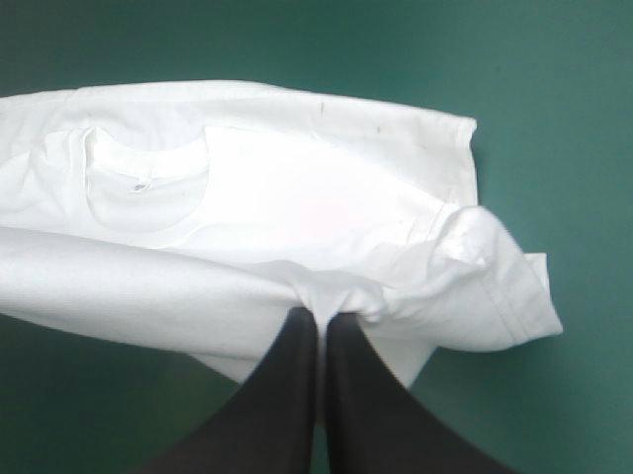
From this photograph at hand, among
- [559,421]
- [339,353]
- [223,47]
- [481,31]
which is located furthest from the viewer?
[223,47]

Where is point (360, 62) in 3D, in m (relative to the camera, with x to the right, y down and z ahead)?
(0.034, -0.116, 0.373)

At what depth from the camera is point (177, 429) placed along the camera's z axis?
338 millimetres

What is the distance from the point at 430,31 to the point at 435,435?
1.104 ft

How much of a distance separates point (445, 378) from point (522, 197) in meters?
0.120

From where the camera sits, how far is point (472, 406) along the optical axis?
288 mm

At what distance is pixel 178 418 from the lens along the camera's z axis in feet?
1.115

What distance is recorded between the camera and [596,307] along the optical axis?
0.901ft

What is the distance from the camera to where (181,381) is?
345 millimetres

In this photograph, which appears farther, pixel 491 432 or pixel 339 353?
pixel 491 432

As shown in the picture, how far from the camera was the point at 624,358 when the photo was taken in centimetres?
26.4

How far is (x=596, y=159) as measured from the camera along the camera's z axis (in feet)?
0.958

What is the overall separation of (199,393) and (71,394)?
121mm

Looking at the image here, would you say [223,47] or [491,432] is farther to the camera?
[223,47]

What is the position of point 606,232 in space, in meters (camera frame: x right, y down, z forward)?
(0.166, 0.010, 0.281)

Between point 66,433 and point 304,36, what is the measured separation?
0.362m

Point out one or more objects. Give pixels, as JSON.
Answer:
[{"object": "hemmed sleeve", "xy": [498, 285]}]

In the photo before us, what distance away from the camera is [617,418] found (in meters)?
0.259
